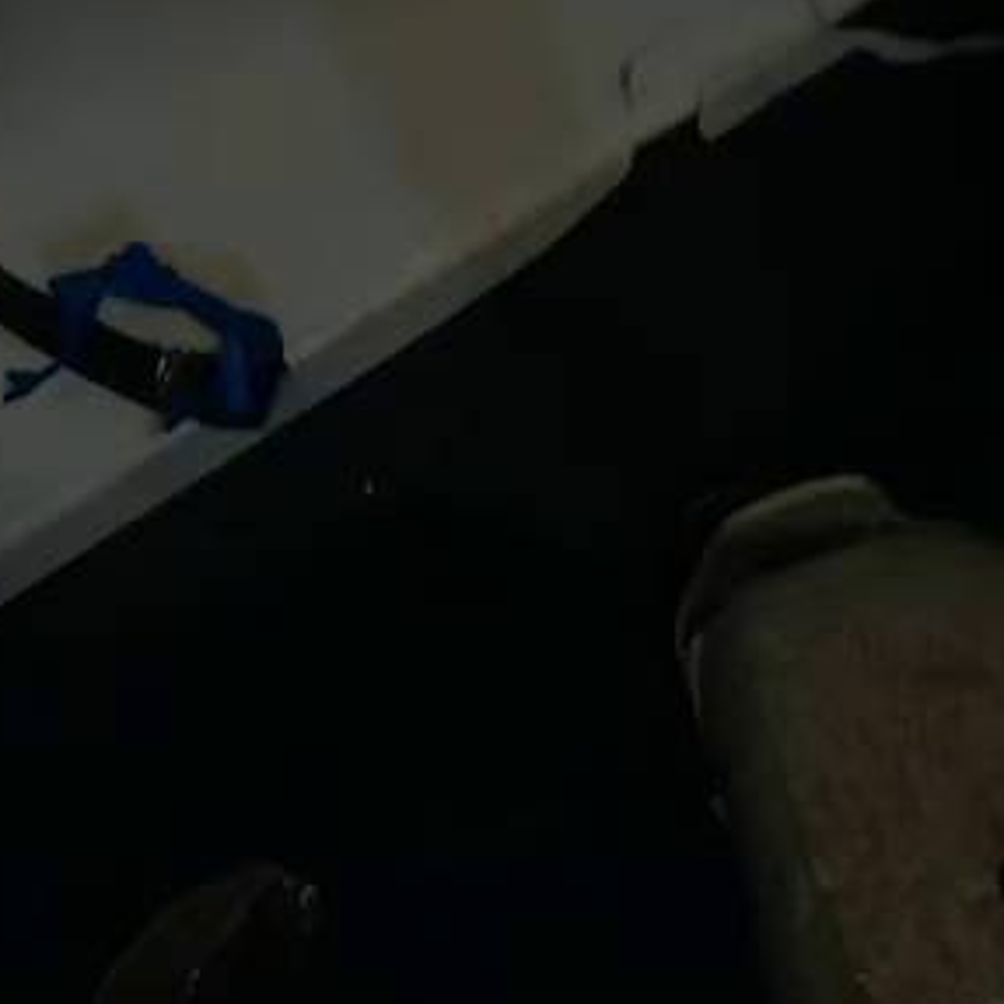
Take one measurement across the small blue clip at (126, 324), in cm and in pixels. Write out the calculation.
Real span ≈ 4.2 cm
Edge pixels: (114, 394), (140, 246)
Apparent span = sqrt((140 - 114)^2 + (394 - 246)^2) = 150 px
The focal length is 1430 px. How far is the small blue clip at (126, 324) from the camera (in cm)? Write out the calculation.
Distance from the camera = focal length * real span / apparent span = 1430 * 4.2 / 150 = 40.0 cm
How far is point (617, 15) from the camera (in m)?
0.419
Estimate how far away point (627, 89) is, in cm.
42.1
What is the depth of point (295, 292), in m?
0.411
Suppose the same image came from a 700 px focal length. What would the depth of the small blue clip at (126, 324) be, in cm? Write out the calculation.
Distance from the camera = focal length * real span / apparent span = 700 * 4.2 / 150 = 19.6 cm
